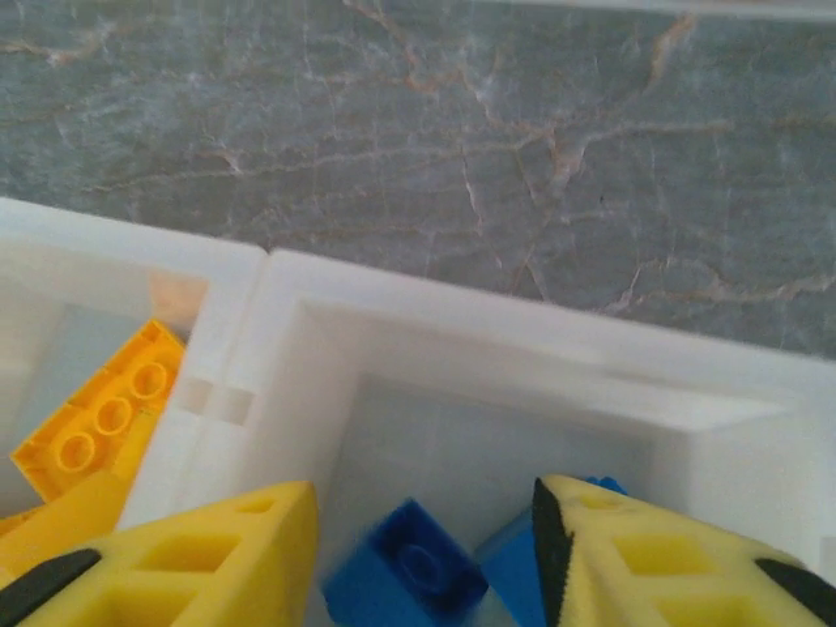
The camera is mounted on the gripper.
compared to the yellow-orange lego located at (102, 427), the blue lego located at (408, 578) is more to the right in this shot.
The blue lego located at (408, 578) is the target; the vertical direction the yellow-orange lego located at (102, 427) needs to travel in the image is down.
